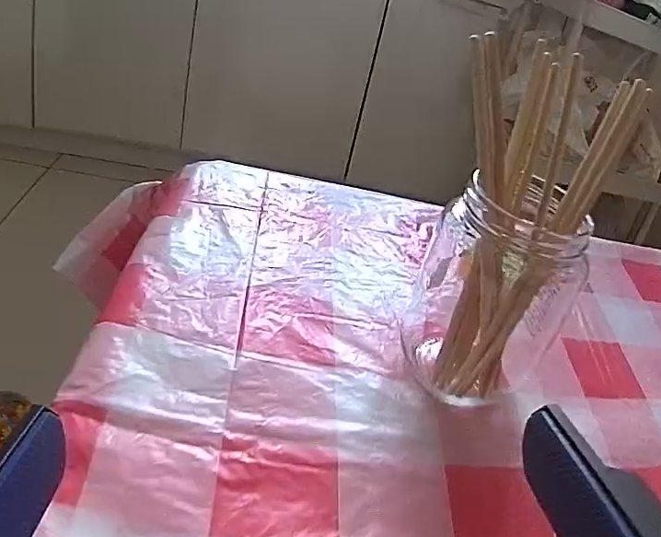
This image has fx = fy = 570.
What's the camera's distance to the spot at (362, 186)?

around 126.4 centimeters

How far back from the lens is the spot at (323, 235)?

around 40.9 centimeters

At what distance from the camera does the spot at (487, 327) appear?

around 27.4 centimeters

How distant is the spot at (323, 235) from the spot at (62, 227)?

around 80.9 centimeters

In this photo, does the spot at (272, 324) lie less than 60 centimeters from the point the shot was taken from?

yes

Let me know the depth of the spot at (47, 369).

around 75.7 centimeters

